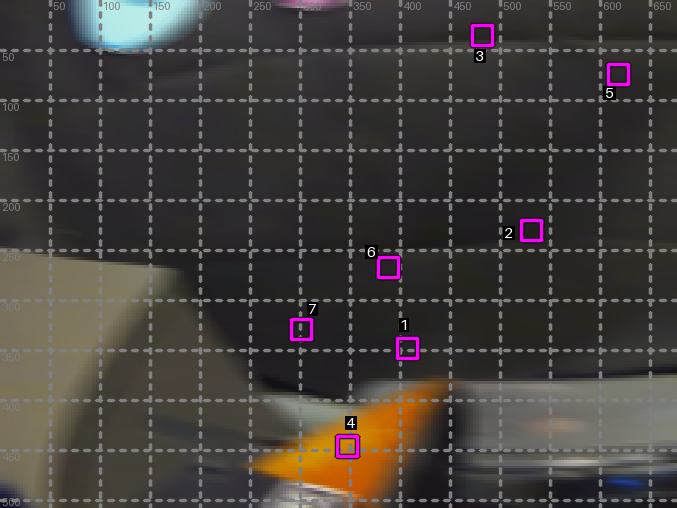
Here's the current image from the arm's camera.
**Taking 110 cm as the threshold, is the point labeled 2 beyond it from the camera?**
No.

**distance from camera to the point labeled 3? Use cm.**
51.5 cm.

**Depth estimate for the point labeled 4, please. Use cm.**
11.9 cm.

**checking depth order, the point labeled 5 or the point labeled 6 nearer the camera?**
The point labeled 5.

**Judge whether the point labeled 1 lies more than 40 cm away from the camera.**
Yes.

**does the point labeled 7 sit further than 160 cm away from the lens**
No.

